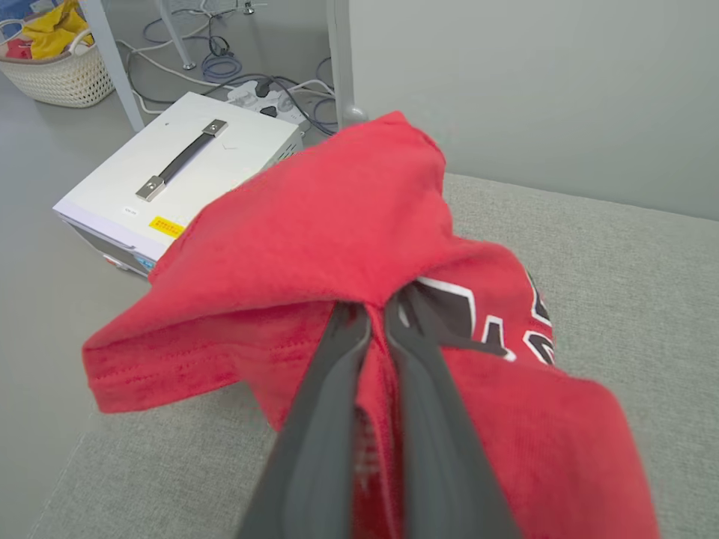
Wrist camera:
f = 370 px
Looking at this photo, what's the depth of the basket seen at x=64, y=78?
It's roughly 34.4 inches from the lens.
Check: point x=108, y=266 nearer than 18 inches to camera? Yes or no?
No.
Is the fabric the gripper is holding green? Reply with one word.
Red
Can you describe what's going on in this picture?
A gripper is pinching a piece of red fabric with dark and white lettering on it, above a gray surface. Behind it is a white metal case with a black handle, next to a tangle of cables and a power strip. A woven basket holding colorful items sits in the top left corner.
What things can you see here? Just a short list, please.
Red cloth, gripper, white case with a handle, basket, cables, power strip
